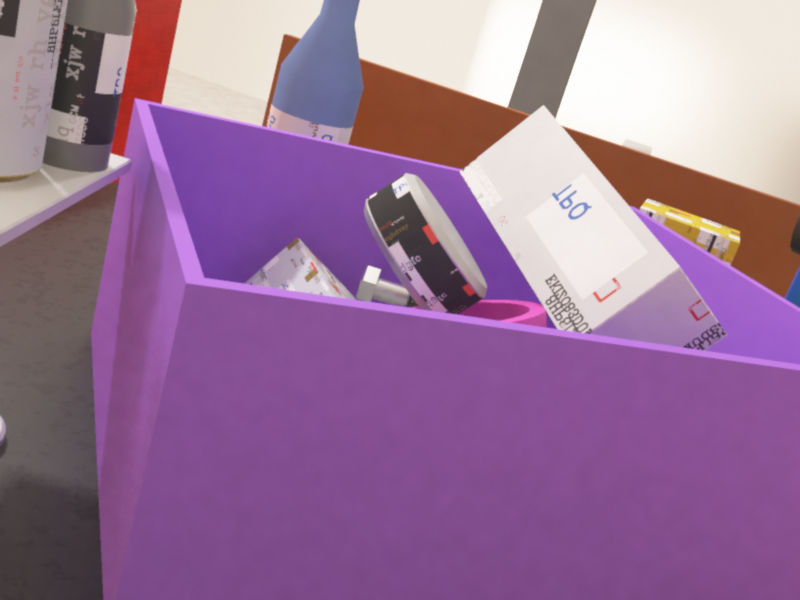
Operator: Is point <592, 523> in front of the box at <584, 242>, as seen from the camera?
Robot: yes
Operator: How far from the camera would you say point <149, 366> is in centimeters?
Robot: 37.9cm
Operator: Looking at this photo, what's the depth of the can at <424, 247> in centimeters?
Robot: 48.4cm
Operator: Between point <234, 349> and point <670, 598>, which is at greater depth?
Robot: point <670, 598>
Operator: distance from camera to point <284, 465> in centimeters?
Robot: 37.4cm
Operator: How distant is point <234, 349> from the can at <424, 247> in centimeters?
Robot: 16.6cm
